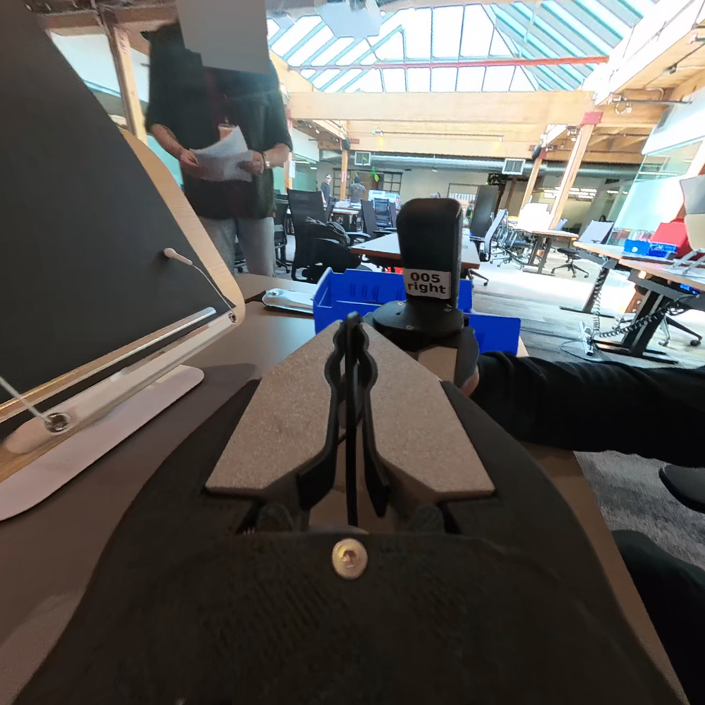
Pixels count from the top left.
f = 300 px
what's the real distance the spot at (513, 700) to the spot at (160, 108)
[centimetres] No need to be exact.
182 centimetres
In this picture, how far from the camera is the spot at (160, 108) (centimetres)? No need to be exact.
125 centimetres
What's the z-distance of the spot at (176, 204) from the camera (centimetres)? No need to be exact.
35 centimetres
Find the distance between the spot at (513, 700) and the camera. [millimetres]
37 millimetres
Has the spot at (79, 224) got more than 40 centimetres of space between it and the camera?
No
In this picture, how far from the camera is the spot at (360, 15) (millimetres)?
2915 millimetres
